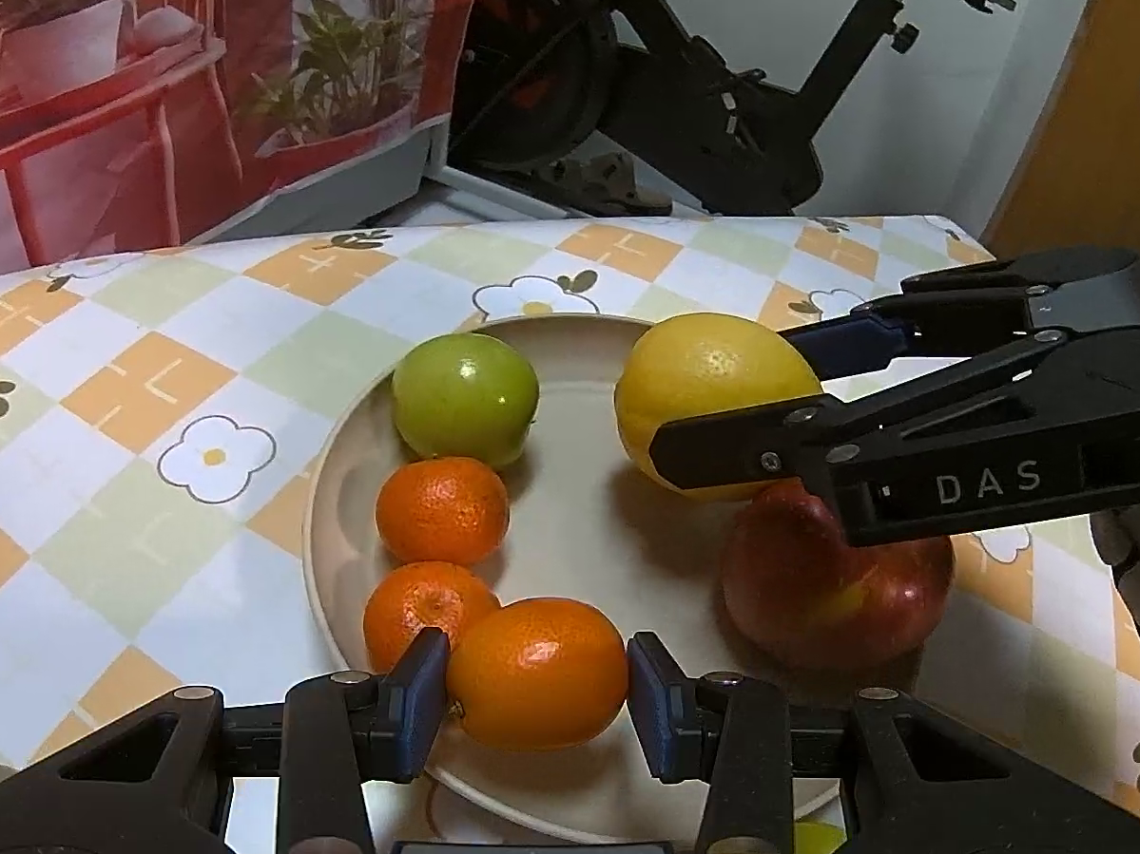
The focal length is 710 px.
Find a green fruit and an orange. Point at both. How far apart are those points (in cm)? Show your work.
Green fruit: pixel (465, 391), depth ≈ 21.6 cm
Orange: pixel (539, 674), depth ≈ 13.7 cm
Offset across the image ≈ 6.9 cm
Depth offset = 21.6 − 13.7 = 7.9 cm
Distance = √(offset across the image² + depth offset²) = √(6.9² + 7.9²) = 10.5 cm
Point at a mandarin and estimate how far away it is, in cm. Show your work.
Location: (429, 593)
Edges: (363, 630), (486, 585)
Size in pixels = √((486 − 363)² + (630 − 585)²) = 131 px
Physical size ≈ 3.4 cm
Depth = focal length × physical size ÷ size in pixels = 710 × 3.4 ÷ 131 = 18.4 cm
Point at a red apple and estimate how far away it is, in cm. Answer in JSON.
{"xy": [814, 601], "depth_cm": 17.1}
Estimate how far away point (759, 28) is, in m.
1.12
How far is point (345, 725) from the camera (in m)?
0.09
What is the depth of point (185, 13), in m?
0.59
